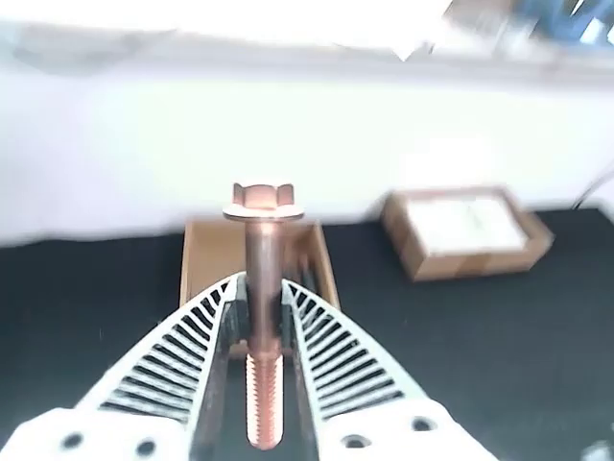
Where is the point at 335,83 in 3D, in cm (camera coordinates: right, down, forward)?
(3.9, -14.7, 45.6)

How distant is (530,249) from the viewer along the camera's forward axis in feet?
2.043

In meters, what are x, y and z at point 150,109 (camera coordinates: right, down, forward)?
(-0.146, -0.114, 0.432)

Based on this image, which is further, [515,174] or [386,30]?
[515,174]

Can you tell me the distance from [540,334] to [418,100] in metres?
0.335

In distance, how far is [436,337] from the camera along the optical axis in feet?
1.725

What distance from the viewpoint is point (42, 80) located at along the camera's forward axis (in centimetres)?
38.5

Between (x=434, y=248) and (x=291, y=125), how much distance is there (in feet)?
0.816

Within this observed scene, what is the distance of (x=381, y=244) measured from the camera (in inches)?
24.73

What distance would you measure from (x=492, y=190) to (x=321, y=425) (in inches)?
26.09

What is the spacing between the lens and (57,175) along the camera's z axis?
465 millimetres

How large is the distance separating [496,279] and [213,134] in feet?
1.428

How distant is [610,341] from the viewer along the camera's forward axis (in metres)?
0.574

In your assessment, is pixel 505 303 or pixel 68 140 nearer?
pixel 68 140

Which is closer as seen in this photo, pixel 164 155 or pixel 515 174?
pixel 164 155

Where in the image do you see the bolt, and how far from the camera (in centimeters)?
[264,279], 12.5 centimeters

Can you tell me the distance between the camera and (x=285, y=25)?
1.256ft

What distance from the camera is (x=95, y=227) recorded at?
528mm
